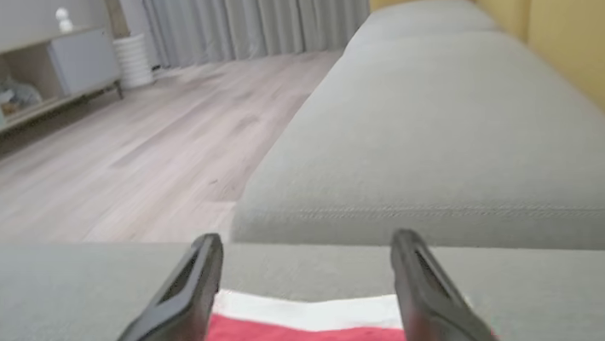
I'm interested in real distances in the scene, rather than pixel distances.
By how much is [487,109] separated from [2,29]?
281.7cm

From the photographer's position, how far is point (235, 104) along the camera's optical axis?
2.37 metres

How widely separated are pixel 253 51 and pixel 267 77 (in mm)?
890

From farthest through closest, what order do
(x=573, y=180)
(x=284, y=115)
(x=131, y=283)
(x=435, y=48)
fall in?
(x=284, y=115) > (x=435, y=48) > (x=573, y=180) > (x=131, y=283)

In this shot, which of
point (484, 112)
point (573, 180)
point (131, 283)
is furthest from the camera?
point (484, 112)

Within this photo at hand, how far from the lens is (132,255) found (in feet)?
1.36

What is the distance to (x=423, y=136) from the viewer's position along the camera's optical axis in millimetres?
599

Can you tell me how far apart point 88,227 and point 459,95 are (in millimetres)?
1142

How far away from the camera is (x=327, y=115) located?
2.518 ft

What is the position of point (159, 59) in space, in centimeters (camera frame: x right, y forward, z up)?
(-129.2, 391.9, 99.9)

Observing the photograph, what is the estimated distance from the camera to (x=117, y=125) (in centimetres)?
237.4

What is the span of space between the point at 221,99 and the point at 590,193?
2.26m

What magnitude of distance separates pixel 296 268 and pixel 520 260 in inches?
7.04

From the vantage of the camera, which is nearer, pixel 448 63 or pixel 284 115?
pixel 448 63

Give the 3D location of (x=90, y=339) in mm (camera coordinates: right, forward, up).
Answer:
(-157, 300, -126)

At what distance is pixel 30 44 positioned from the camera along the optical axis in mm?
2296

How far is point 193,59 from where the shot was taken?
3.85 meters

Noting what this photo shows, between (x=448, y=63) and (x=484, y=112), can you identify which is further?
(x=448, y=63)

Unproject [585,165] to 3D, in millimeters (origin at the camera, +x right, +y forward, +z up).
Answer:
(333, 494, 5)

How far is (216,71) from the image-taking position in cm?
340.0

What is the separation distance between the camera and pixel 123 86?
3207 mm

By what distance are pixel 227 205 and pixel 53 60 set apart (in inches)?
70.27

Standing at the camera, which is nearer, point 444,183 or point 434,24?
point 444,183
